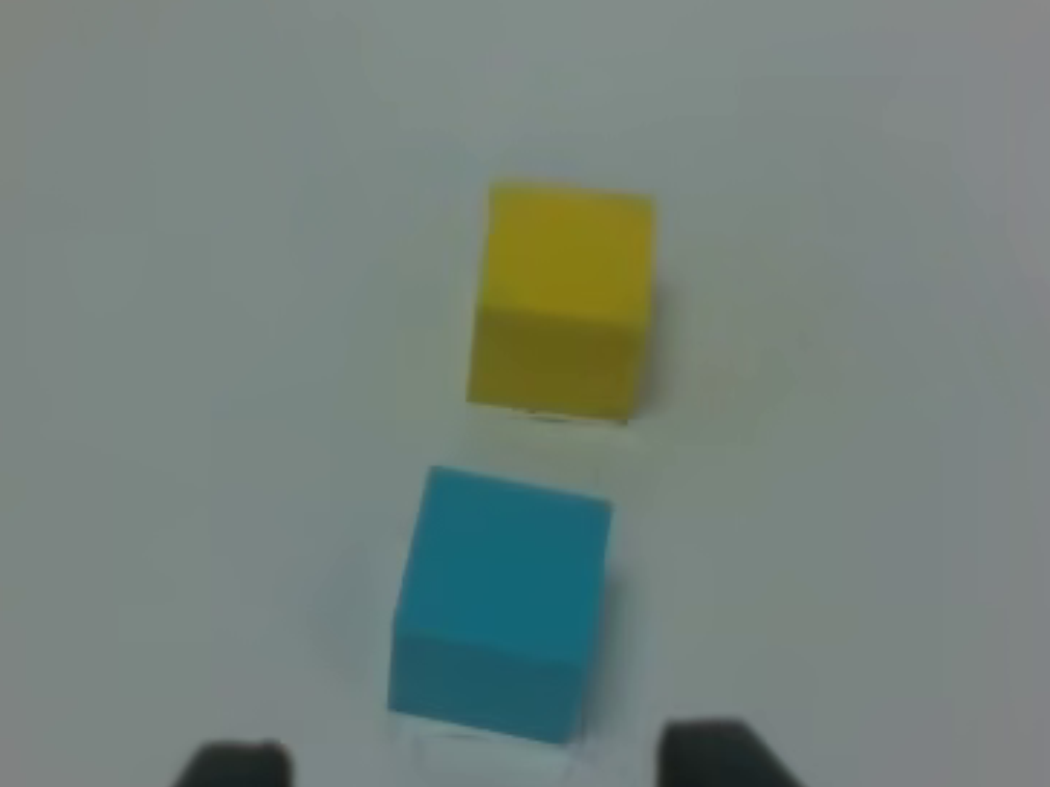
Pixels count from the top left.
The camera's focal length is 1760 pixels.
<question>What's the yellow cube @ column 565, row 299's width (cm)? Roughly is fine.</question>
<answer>4 centimeters</answer>
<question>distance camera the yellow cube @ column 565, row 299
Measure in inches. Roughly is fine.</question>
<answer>16 inches</answer>
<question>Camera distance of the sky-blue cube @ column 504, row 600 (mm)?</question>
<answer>366 millimeters</answer>
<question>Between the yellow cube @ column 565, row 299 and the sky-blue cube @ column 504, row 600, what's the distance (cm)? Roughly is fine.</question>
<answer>8 centimeters</answer>
